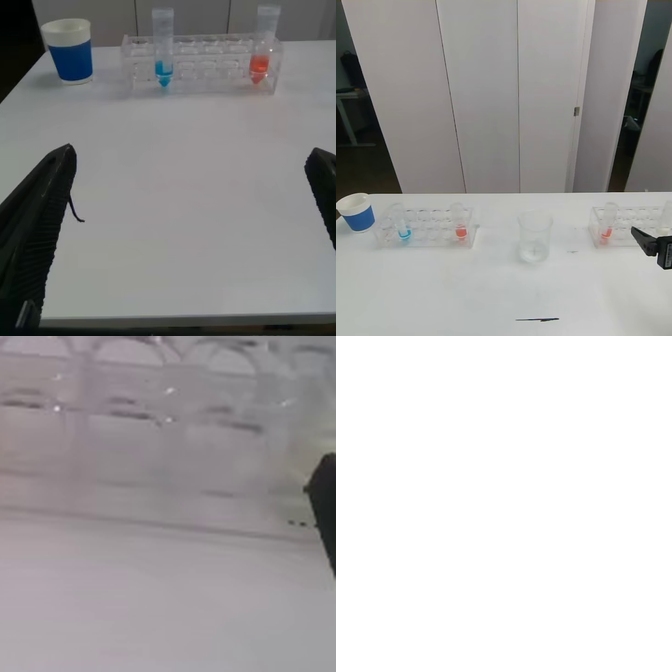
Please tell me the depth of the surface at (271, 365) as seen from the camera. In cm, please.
25.6

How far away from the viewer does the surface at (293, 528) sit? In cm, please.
29.7

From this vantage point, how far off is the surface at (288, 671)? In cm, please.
26.6

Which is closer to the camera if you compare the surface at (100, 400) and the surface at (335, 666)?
surface at (100, 400)

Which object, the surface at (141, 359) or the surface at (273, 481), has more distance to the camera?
surface at (273, 481)

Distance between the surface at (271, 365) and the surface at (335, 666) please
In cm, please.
10.7

